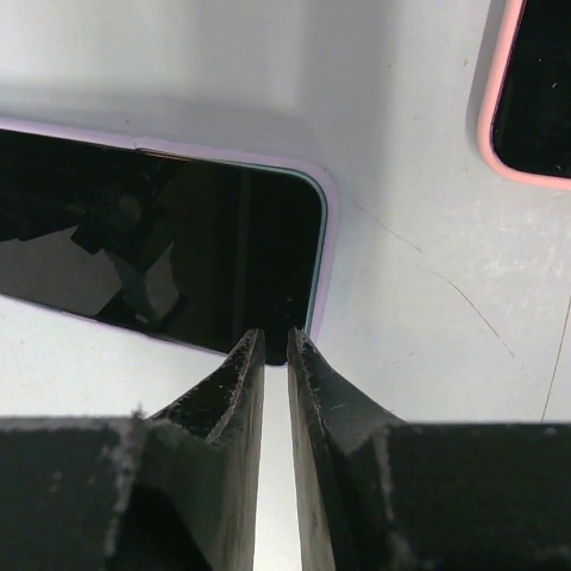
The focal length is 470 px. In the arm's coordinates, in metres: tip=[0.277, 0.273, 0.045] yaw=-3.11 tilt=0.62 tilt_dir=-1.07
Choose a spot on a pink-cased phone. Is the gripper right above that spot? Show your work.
Pink-cased phone: at (513, 24)
Where the gripper would land: (295, 309)
Gap right in the image ≈ 0.059 m
Gap up in the image ≈ 0.088 m
Image right, in the arm's axes = (cos(yaw), sin(yaw)) = (cos(-3.11), sin(-3.11)) = (-1.000, -0.032)
Image up, in the arm's axes = (-sin(yaw), cos(yaw)) = (0.032, -1.000)
Move = gap right × image right + gap up × image up = 0.059 × (-1.000, -0.032) + 0.088 × (0.032, -1.000) = (-0.056, -0.090) m
Goal = tip + move = (0.277, 0.273) + (-0.056, -0.090) = (0.221, 0.183) m
Distance to move = √((-0.056)² + (-0.090)²) = 0.106 m
Lined up (within 0.02 m)? 0.106 ≥ 0.02, so no
